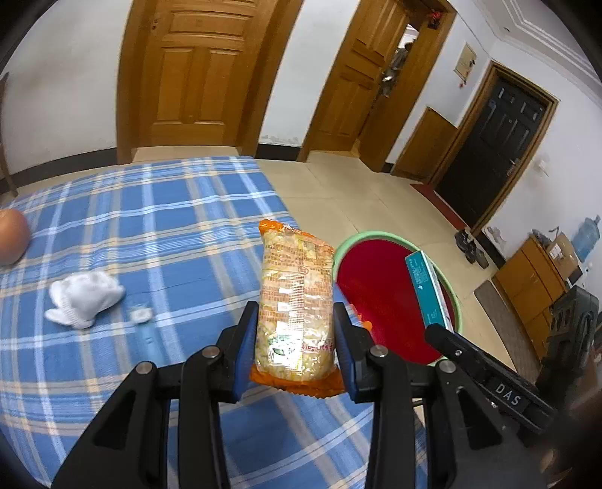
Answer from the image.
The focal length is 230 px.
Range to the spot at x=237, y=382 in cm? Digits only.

7

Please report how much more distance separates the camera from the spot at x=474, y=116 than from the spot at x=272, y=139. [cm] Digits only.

29

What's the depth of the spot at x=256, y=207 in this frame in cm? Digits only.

30

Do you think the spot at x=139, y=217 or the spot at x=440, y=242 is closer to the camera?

spot at x=139, y=217

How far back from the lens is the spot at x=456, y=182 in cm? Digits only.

230

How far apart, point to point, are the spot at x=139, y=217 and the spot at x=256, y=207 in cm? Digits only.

16

